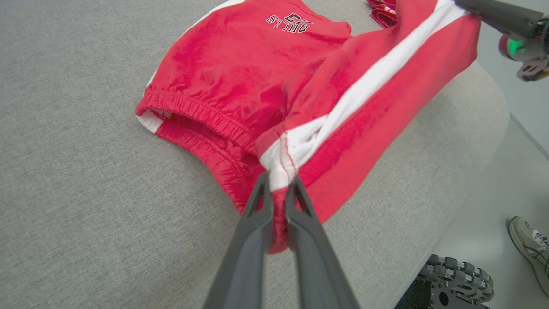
Prompt: How far away does the surface at (221, 2) sit from the point where this was shot? Measure in cm. Answer in a sentence.
Response: The z-distance from the camera to the surface at (221, 2) is 32.7 centimeters.

Prompt: Check whether the surface at (36, 307) lies at a greater depth than the surface at (33, 94).
Response: No.

Prompt: Estimate the extra distance from the camera to the surface at (436, 172) compared with the surface at (316, 116). Measure in cm. Answer in a sentence.
Response: The additional distance from the camera to the surface at (436, 172), beyond the surface at (316, 116), is 17.3 centimeters.

Prompt: distance from the surface at (316, 116) to the surface at (247, 183)? Measure in cm. Answer in a sentence.
Response: Taking depth into account, the surface at (316, 116) and the surface at (247, 183) are 8.7 centimeters apart.

Prompt: Distance of the surface at (247, 183) from the lens? Measure in cm. Answer in a sentence.
Response: As far as I can tell, the surface at (247, 183) is 18.4 centimeters from the camera.

